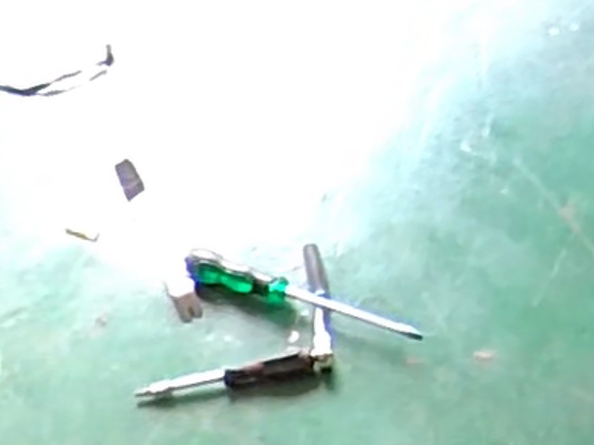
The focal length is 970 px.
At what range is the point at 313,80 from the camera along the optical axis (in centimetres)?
126.1

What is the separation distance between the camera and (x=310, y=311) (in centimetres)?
99.0

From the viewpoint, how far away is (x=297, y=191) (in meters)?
1.10

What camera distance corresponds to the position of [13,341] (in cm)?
100.4

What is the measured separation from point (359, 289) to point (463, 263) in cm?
11.6

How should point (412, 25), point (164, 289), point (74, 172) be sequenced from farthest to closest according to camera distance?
point (412, 25)
point (74, 172)
point (164, 289)

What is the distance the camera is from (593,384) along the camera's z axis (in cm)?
92.3

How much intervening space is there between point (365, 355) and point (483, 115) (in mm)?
348

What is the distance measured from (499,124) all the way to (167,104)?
15.77 inches

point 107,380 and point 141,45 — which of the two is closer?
point 107,380

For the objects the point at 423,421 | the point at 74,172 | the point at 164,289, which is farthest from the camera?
the point at 74,172

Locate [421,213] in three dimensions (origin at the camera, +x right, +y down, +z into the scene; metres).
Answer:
(0.138, -0.010, 1.067)

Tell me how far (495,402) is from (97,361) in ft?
1.30

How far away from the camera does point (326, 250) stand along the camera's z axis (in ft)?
3.40

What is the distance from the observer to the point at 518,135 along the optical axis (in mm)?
1114

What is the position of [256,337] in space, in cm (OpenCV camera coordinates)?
(-4.1, 11.7, 99.1)

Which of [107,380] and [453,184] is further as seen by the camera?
[453,184]

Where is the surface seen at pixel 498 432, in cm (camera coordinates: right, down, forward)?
(18.9, 19.7, 90.0)

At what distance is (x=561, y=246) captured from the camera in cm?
100.8

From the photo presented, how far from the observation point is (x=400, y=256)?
1.04 m

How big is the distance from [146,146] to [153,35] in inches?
8.54

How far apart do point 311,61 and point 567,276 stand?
48.4 centimetres

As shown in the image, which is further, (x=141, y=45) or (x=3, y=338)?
(x=141, y=45)
